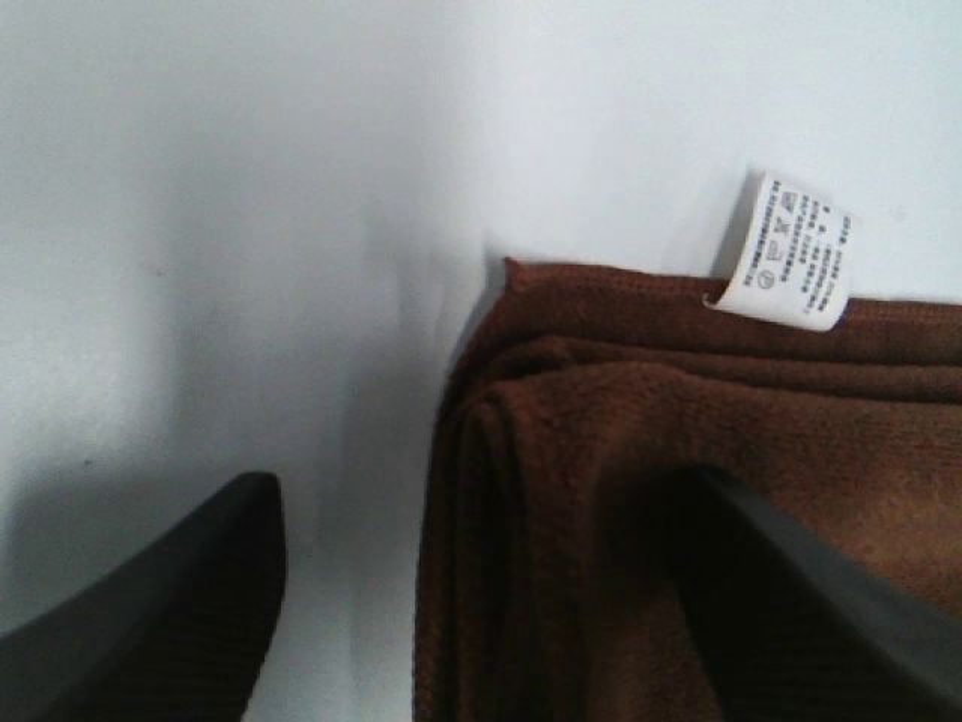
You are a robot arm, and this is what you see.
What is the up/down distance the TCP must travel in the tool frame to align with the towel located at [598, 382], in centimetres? You need 2.2 cm up.
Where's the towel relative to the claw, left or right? right
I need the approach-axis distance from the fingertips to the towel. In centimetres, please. 0.6 cm.
